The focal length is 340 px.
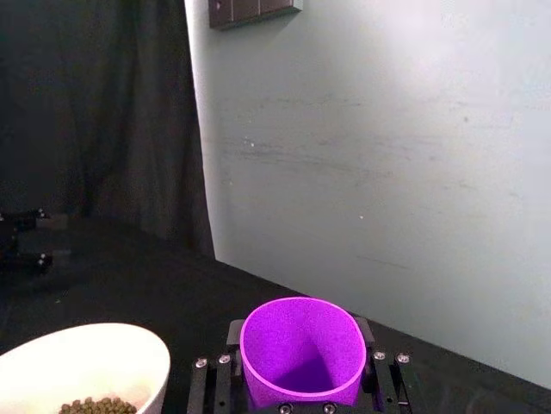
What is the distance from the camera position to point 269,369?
161 mm

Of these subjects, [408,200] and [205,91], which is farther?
[205,91]

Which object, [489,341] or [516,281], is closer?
[516,281]

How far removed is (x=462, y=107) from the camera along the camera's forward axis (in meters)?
0.57

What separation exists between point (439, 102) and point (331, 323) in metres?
0.56

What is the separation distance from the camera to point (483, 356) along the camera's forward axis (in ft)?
2.07

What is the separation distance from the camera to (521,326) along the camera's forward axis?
1.899 feet

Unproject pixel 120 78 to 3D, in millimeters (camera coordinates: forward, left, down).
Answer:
(851, 391, -325)

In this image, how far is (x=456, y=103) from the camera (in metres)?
0.57

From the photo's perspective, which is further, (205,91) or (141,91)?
(205,91)

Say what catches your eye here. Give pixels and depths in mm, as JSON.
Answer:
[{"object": "dark curtain", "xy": [95, 111], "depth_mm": 831}]

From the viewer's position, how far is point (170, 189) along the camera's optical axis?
95.6 centimetres

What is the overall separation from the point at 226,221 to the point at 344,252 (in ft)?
1.28

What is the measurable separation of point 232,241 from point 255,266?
10.8 cm

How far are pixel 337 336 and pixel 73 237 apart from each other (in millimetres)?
718

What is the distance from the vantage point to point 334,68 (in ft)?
2.31

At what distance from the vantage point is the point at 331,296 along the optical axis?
32.48 inches

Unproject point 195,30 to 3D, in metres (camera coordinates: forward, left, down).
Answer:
(0.925, 0.220, -0.486)
